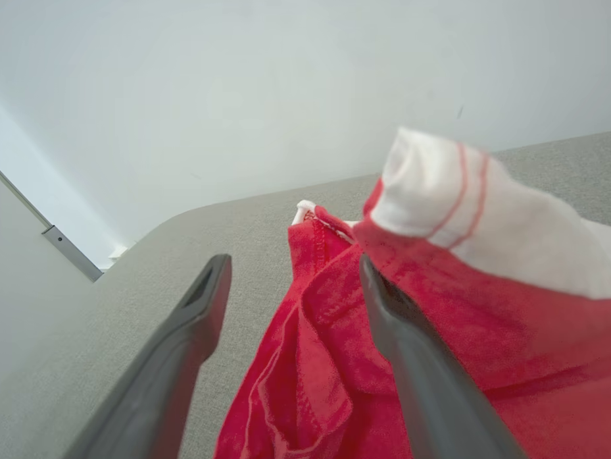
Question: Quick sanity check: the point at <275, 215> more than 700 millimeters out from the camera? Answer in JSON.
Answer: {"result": false}

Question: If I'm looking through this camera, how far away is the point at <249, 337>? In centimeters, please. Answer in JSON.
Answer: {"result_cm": 25.5}

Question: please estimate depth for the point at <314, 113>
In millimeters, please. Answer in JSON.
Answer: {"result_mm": 569}

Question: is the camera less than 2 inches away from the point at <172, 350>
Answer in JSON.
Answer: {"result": false}

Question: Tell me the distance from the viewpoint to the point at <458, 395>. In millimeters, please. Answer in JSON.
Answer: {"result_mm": 62}

